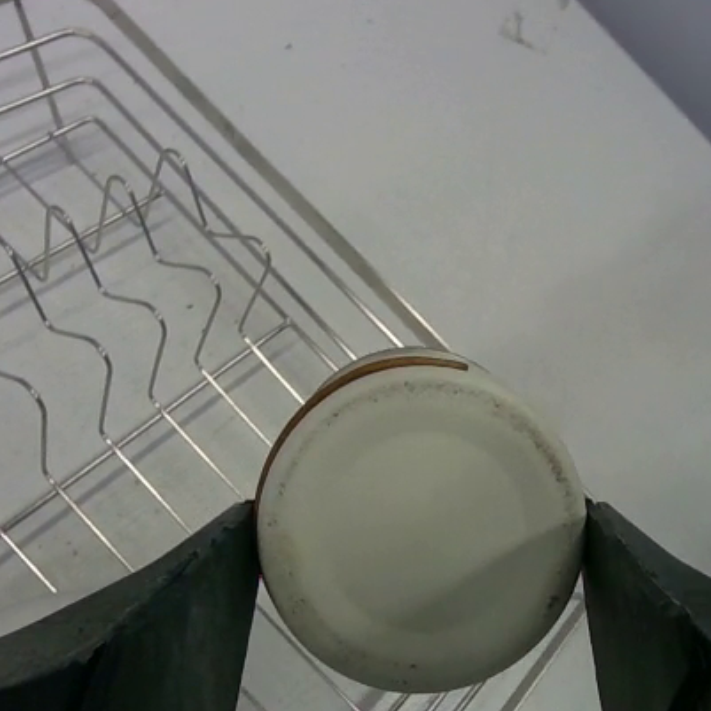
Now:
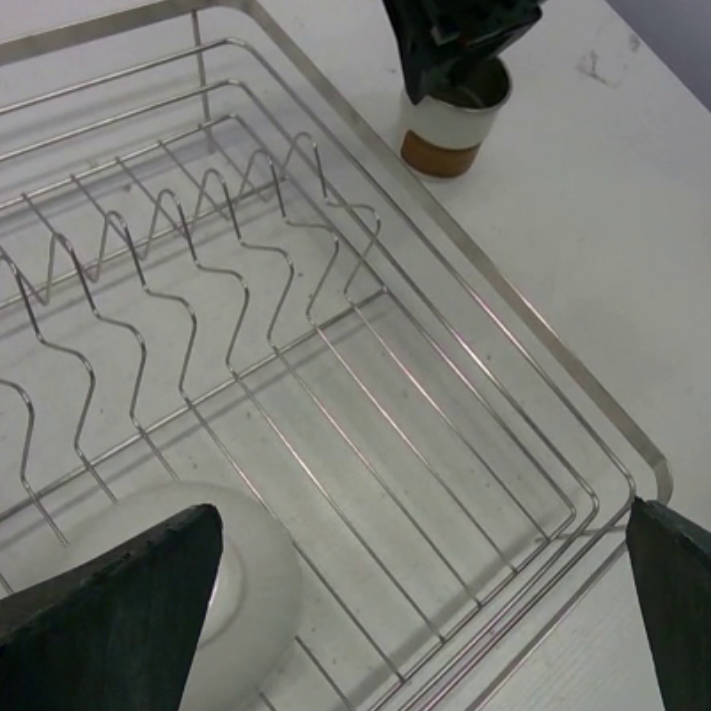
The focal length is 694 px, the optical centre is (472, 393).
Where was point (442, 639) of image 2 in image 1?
out of view
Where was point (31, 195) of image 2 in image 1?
out of view
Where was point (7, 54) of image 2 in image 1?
out of view
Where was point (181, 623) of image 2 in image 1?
on the gripper
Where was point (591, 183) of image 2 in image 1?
[520, 169]
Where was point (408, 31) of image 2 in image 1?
moved
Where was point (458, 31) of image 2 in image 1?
moved
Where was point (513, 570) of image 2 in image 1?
hidden
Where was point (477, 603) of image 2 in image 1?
hidden
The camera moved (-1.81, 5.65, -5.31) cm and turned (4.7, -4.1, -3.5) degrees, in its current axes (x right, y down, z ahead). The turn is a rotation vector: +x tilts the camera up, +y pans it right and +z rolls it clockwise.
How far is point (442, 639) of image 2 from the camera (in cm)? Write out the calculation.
In image 1: out of view, so can't triangulate
Estimated depth ≈ 40.2 cm
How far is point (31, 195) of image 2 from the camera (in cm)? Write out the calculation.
In image 1: out of view, so can't triangulate
Estimated depth ≈ 43.1 cm
